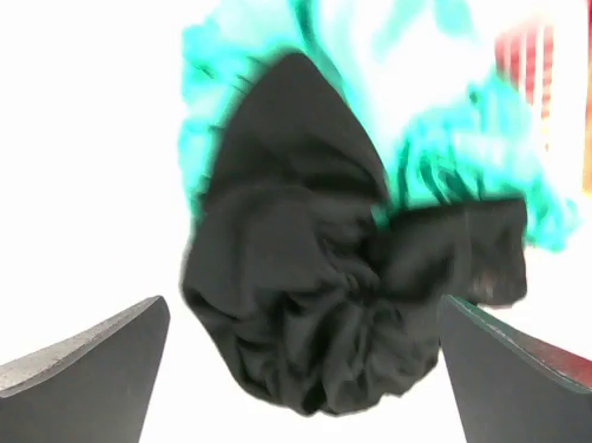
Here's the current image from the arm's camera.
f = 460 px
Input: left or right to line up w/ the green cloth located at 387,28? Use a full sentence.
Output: In this image, the green cloth sits on the gripper's right.
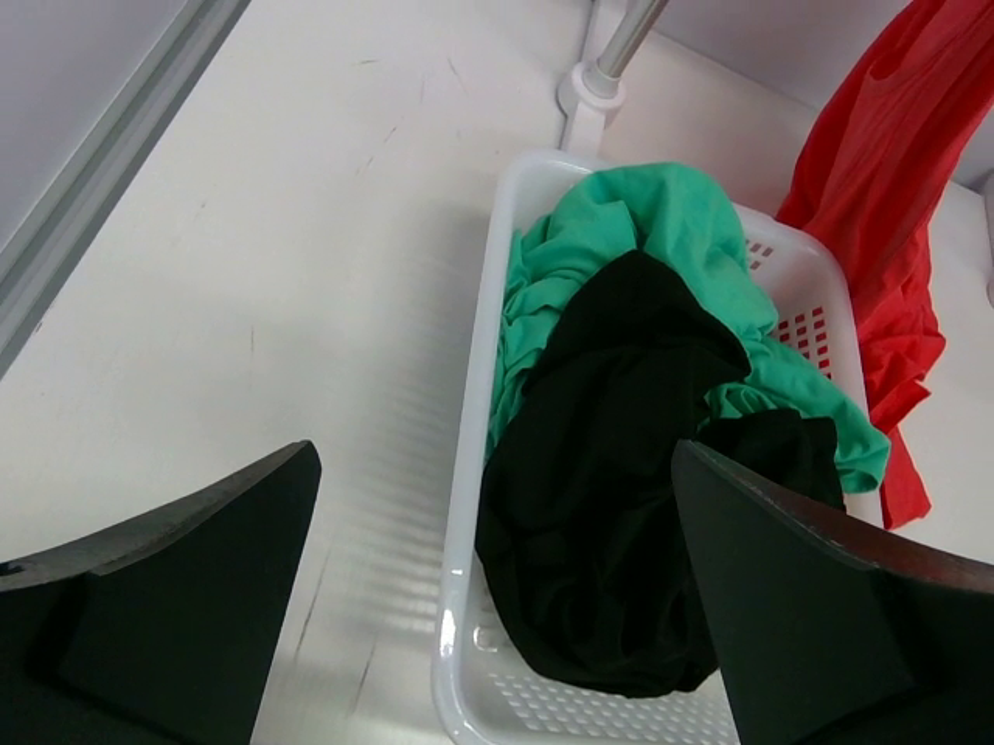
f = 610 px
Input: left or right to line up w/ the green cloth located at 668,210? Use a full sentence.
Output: In this image, the green cloth sits on the gripper's right.
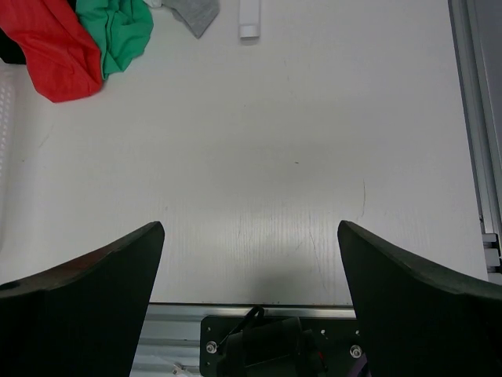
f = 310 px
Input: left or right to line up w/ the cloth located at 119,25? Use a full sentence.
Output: In this image, the cloth located at 119,25 sits on the gripper's left.
